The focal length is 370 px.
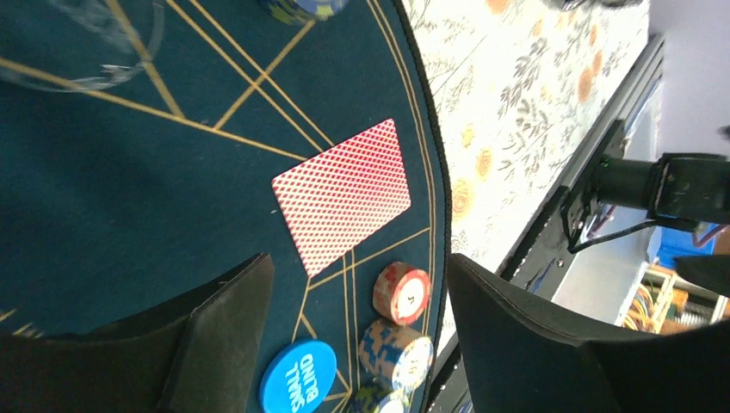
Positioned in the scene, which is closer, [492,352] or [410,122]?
[492,352]

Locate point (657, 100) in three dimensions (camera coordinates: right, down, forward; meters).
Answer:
(0.520, -0.197, 0.655)

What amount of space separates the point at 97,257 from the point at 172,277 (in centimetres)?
2.9

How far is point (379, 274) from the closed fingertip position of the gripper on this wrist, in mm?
104

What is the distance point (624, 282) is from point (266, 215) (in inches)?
33.88

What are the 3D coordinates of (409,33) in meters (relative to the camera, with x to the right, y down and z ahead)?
(0.026, -0.107, 0.224)

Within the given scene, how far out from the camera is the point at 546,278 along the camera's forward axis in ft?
1.508

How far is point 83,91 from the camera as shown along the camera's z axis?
12.7cm

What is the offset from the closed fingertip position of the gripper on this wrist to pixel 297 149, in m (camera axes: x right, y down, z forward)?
(-0.033, -0.050, 0.040)

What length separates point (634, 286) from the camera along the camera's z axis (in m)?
0.858

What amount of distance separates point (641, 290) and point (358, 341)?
3886 mm

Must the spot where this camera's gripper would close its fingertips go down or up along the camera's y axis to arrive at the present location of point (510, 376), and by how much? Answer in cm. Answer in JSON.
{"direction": "down", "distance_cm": 2.0}

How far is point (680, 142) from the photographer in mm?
708

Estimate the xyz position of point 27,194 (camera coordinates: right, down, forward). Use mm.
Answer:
(-114, -6, 124)

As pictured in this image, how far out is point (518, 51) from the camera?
0.320 meters

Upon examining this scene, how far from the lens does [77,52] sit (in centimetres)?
12.3

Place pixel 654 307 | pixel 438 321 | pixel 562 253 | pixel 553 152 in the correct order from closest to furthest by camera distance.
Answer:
pixel 438 321
pixel 553 152
pixel 562 253
pixel 654 307

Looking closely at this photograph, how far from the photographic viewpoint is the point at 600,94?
0.473 m

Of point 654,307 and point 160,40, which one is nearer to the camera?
point 160,40

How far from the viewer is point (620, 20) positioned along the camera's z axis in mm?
465

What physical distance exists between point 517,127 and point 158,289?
1.043 ft

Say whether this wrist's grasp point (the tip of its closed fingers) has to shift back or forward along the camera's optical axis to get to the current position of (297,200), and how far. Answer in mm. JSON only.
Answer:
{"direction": "forward", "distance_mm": 45}

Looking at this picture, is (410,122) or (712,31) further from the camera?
(712,31)

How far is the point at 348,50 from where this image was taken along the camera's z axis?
19.7cm

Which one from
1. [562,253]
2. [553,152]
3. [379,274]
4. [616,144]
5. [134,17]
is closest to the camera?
[134,17]

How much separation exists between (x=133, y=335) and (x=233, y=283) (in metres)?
0.041

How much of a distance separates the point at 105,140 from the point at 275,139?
0.070 meters
